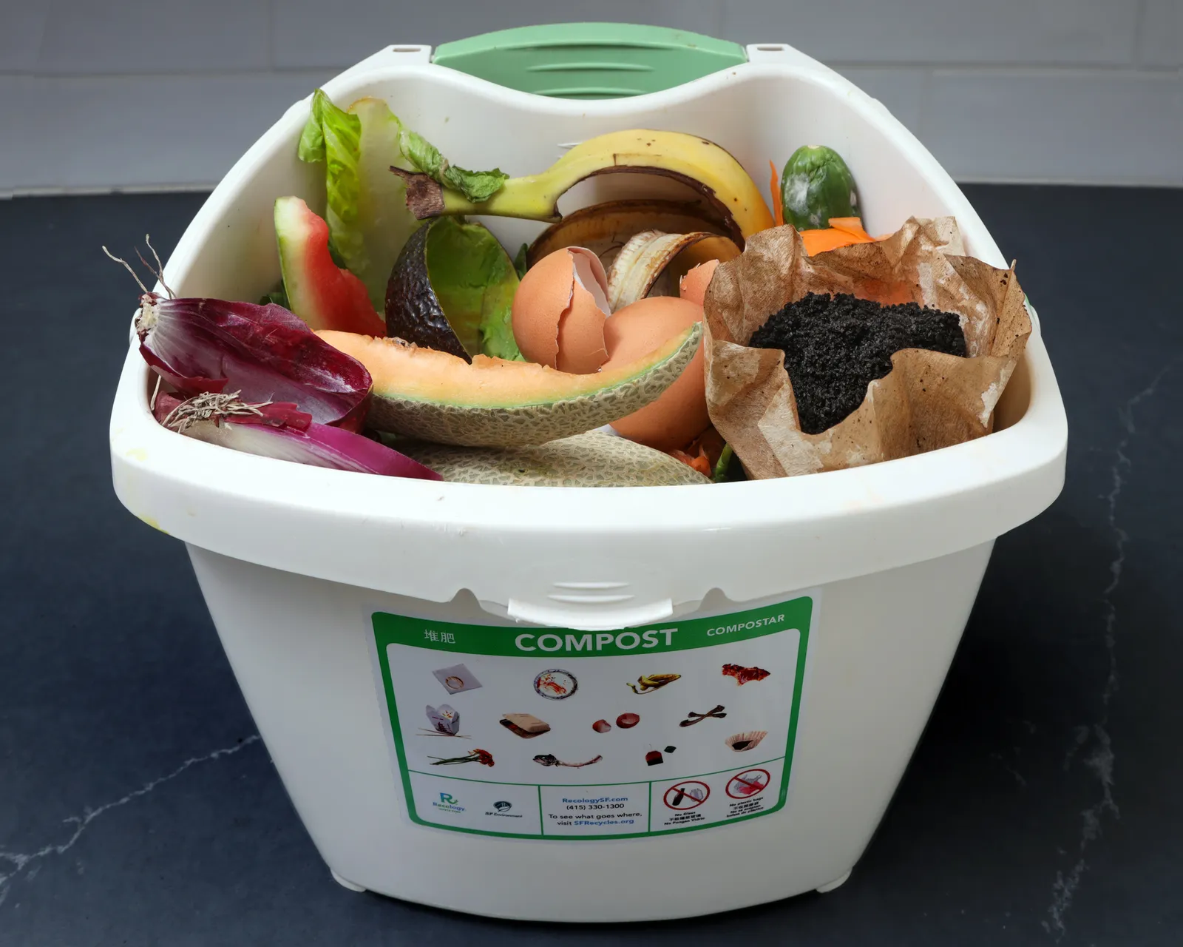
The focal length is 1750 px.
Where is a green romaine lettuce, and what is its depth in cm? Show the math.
Pixel: (361, 186)
Opposite edges: (319, 89), (384, 307)
Size in pixels = √((384 − 319)² + (307 − 89)²) = 227 px
Actual size ≈ 8.4 cm
Depth = focal length × actual size ÷ size in pixels = 1750 × 8.4 ÷ 227 = 64.8 cm
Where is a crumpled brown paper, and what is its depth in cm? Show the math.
Pixel: (889, 400)
Opposite edges: (707, 374), (1028, 319)
Size in pixels = √((1028 − 707)² + (374 − 319)²) = 326 px
Actual size ≈ 9.3 cm
Depth = focal length × actual size ÷ size in pixels = 1750 × 9.3 ÷ 326 = 49.9 cm
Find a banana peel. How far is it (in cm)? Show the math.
Pixel: (614, 157)
Opposite edges: (408, 189), (749, 179)
Size in pixels = √((749 − 408)² + (189 − 179)²) = 341 px
Actual size ≈ 12.5 cm
Depth = focal length × actual size ÷ size in pixels = 1750 × 12.5 ÷ 341 = 64.1 cm
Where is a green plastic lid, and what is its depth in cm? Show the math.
Pixel: (591, 58)
Opposite edges: (432, 58), (747, 58)
Size in pixels = 747 − 432 = 315 px
Actual size ≈ 12.4 cm
Depth = focal length × actual size ÷ size in pixels = 1750 × 12.4 ÷ 315 = 68.9 cm
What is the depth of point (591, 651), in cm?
45.6
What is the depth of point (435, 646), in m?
0.46
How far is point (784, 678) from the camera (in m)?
0.47
